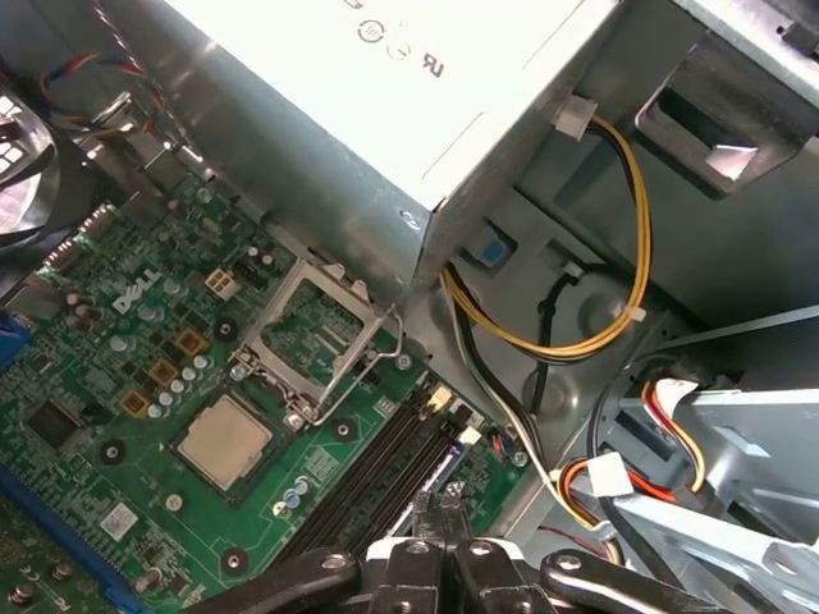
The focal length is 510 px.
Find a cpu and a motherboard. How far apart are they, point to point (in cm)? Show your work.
Cpu: pixel (227, 439), depth ≈ 23.0 cm
Motherboard: pixel (117, 424), depth ≈ 23.4 cm
Difference across the image ≈ 5.4 cm
Depth difference = 23.4 - 23.0 = 0.4 cm
Total distance = √(difference across the image² + depth difference²) = √(5.4² + 0.4²) = 5.4 cm
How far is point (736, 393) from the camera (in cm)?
17.5
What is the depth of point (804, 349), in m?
0.16
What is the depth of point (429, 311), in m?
0.27
